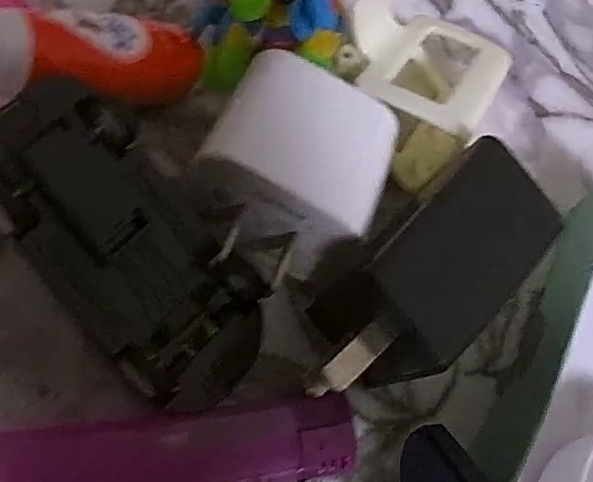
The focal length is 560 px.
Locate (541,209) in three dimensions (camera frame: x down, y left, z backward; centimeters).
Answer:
(-0.8, -5.7, -12.0)

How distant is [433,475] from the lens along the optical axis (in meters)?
0.10

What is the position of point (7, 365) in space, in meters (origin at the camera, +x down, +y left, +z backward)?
(0.027, 0.062, -0.106)

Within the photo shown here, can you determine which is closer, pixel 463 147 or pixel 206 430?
pixel 206 430

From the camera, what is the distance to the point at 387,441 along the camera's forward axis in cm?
12.9

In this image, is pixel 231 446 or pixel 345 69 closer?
pixel 231 446

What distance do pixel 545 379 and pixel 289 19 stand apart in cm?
10.5

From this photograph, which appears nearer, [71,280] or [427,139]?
[71,280]

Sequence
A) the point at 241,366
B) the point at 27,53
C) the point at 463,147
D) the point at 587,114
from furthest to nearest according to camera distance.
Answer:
the point at 587,114, the point at 463,147, the point at 241,366, the point at 27,53

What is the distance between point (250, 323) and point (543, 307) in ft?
0.30

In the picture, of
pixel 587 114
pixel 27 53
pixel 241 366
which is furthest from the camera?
pixel 587 114

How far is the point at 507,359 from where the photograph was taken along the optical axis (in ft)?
0.49

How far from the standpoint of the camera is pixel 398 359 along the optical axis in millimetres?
112

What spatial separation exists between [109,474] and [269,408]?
36 mm

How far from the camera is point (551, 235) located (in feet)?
0.39

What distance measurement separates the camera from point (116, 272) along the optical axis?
0.332 ft

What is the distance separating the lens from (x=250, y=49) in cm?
13.8

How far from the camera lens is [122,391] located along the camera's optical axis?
4.44 inches

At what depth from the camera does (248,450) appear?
108 millimetres

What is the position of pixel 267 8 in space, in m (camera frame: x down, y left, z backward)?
(-0.058, 0.005, -0.131)

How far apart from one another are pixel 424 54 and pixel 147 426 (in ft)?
0.41

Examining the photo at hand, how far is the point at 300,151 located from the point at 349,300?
0.108 ft

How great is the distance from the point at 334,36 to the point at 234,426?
10.2 centimetres
